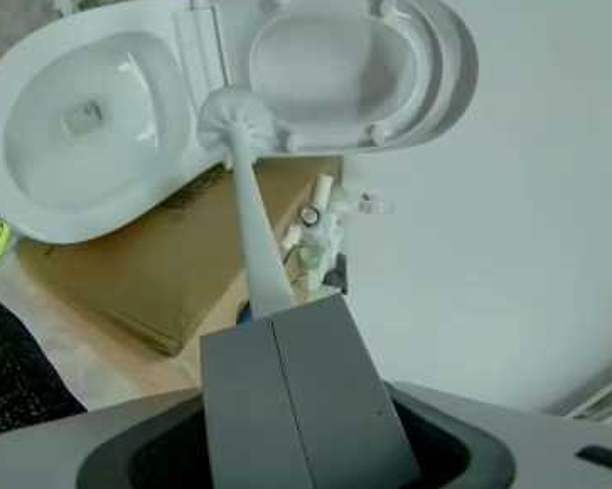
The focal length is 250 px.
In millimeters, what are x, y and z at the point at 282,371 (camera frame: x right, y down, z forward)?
(-9, 47, 88)

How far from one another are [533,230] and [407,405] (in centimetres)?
98.0

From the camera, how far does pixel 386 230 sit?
89.6cm

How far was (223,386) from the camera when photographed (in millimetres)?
85

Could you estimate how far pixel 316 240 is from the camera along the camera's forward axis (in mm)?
689

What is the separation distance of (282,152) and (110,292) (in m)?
0.482

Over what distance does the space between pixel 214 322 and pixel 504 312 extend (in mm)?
1178

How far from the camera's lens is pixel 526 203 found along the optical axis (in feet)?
2.198

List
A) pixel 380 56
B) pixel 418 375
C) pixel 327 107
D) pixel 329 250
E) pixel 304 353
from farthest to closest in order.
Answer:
pixel 418 375 → pixel 329 250 → pixel 327 107 → pixel 380 56 → pixel 304 353

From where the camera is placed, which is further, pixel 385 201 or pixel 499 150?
pixel 385 201

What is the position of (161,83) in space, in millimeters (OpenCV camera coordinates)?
(-322, -365, 476)

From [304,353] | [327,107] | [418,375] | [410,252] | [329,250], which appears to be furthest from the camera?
[418,375]

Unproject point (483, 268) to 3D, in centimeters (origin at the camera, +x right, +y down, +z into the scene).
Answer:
(67.2, 8.7, 85.2)

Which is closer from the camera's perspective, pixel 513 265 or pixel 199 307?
pixel 199 307

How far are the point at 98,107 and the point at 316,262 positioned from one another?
0.727 m

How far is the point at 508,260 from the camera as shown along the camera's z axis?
79.9 centimetres

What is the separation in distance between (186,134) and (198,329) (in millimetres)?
444

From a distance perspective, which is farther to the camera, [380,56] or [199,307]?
[380,56]

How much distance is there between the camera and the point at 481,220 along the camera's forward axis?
0.756m

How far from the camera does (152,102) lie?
0.526 m

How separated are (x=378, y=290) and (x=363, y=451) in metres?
1.059

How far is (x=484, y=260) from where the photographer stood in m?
0.831

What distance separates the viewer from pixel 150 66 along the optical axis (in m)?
0.444
